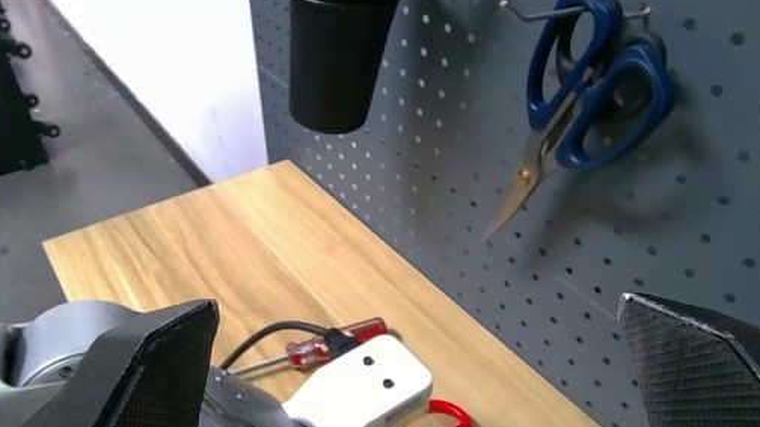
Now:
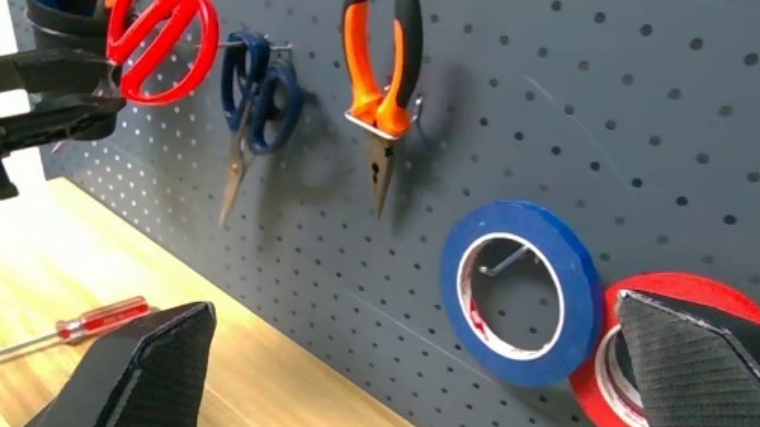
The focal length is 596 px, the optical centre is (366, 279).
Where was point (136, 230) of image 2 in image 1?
[367, 228]
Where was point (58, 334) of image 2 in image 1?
[288, 358]
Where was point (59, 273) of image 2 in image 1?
[288, 279]
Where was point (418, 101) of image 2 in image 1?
out of view
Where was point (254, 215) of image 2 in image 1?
[534, 235]
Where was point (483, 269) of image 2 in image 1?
out of view
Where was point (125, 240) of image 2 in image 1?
[358, 241]
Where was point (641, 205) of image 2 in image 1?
out of view
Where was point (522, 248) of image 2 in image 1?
out of view
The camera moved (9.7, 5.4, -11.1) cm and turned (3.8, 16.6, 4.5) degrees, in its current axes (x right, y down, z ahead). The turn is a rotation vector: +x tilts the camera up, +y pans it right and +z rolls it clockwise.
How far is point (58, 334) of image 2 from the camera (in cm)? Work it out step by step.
In image 1: (288, 358)
Lens distortion: small
Corrected for the turn = (288, 358) rotated by (-3.8, -16.6, -4.5) degrees = (107, 421)
Parallax in y = 421 − 334 = 87 px
Pixels from centre = 421 − 279 = 142 px
Depth = (focal length × move down − pixels from centre × move ahead) / parallax = (596 × 5.4 − 142 × (-11.1)) / 87 = (3218.4 − (-1576.2)) / 87 = 4794.6 / 87 = 55.1 cm
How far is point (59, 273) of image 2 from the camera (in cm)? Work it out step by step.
In image 1: (288, 279)
Lens distortion: small
Corrected for the turn = (288, 279) rotated by (-3.8, -16.6, -4.5) degrees = (102, 334)
Parallax in y = 334 − 273 = 61 px
Pixels from centre = 334 − 279 = 55 px
Depth = (focal length × move down − pixels from centre × move ahead) / parallax = (596 × 5.4 − 55 × (-11.1)) / 61 = (3218.4 − (-610.5)) / 61 = 3828.9 / 61 = 62.8 cm
